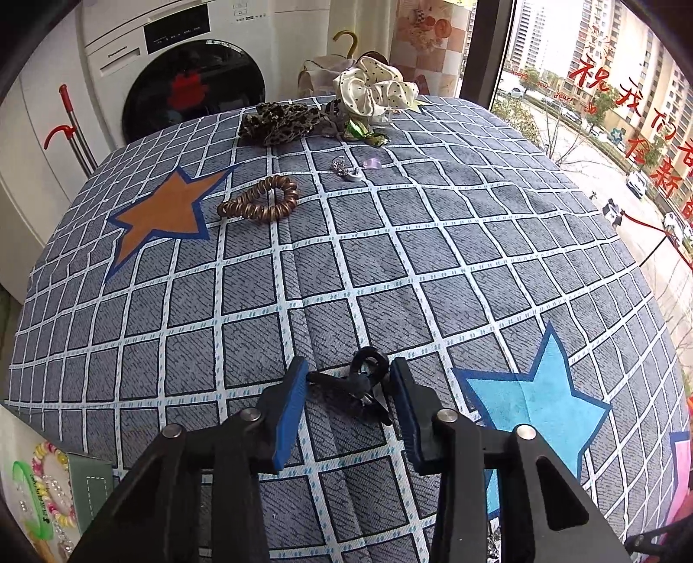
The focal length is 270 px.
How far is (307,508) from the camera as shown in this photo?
9.1 centimetres

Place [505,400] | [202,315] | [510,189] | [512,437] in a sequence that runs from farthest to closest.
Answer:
[510,189] > [202,315] > [505,400] > [512,437]

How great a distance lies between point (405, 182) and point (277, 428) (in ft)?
0.668

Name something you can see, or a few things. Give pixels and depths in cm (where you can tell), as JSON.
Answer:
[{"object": "small silver charm", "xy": [345, 172], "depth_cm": 21.3}, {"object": "white tray", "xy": [11, 438]}]

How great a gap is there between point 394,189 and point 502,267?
0.104m

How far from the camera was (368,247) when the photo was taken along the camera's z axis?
0.170 metres

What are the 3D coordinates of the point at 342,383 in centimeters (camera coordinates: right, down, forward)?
(-0.3, 3.9, 11.7)

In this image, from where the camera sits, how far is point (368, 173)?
0.214m

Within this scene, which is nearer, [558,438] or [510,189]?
[558,438]

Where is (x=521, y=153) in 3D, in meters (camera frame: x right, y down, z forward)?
(0.243, -0.202, 0.281)

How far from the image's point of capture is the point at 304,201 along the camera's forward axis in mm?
190

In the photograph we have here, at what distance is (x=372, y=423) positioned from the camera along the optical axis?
0.114 m

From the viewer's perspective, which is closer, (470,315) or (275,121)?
(470,315)

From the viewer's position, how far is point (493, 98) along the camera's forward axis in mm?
595

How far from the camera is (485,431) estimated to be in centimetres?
7.1

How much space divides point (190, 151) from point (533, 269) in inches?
15.10

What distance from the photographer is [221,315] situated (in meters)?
0.141
